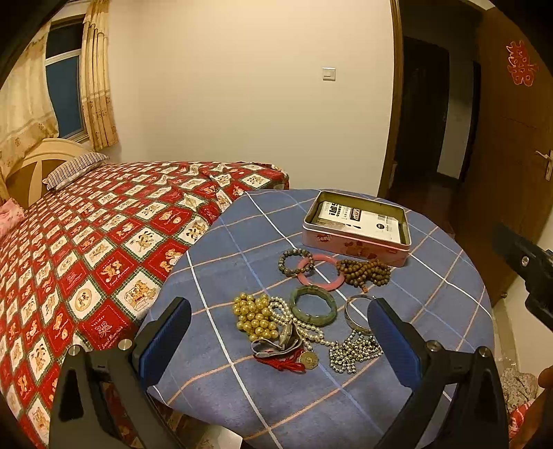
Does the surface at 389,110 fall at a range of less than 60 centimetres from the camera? No
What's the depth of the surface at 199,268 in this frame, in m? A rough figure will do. Its depth is about 0.33 metres.
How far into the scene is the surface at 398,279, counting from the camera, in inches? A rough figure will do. Looks like 12 inches.
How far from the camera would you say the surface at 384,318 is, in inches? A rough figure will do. 3 inches.
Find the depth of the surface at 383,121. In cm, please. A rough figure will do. Depth: 114 centimetres.
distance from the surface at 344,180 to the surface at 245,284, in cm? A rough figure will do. Looks like 140 centimetres.
